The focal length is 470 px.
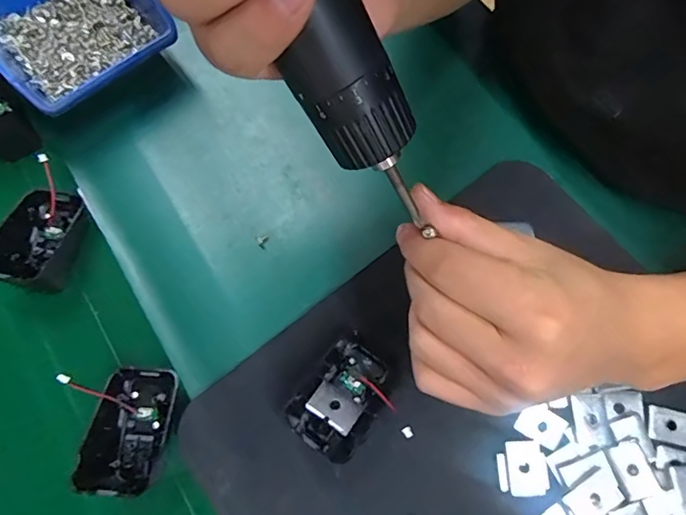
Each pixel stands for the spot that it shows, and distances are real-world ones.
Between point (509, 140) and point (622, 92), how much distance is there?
88mm

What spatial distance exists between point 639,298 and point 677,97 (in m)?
0.10

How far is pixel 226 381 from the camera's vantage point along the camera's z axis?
298 mm

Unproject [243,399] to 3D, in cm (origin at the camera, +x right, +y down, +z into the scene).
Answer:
(-6.2, 8.8, 29.7)

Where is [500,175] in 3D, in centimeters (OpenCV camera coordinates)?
(12.0, -6.3, 35.5)

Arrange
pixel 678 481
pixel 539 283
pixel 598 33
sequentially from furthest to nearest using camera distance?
pixel 678 481, pixel 598 33, pixel 539 283

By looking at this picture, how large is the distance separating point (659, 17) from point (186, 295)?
30.4 cm

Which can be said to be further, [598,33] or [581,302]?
[598,33]

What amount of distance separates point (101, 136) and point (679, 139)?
1.238 feet

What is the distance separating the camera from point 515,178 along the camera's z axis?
1.164ft

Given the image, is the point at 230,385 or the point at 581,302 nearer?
the point at 581,302

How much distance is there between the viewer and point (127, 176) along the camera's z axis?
0.34 m

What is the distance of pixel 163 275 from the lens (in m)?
0.32

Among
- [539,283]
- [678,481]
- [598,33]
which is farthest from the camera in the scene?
[678,481]

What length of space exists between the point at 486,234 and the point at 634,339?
8.3 centimetres

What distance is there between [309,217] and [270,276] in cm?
5.0

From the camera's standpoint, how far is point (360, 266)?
0.32 m

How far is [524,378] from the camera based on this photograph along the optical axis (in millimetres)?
186

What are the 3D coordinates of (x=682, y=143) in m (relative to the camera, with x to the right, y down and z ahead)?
(0.183, -0.061, 0.249)

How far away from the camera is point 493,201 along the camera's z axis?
1.161ft

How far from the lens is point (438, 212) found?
0.20 meters

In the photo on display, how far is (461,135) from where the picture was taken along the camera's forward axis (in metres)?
0.34

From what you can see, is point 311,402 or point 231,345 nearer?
point 311,402
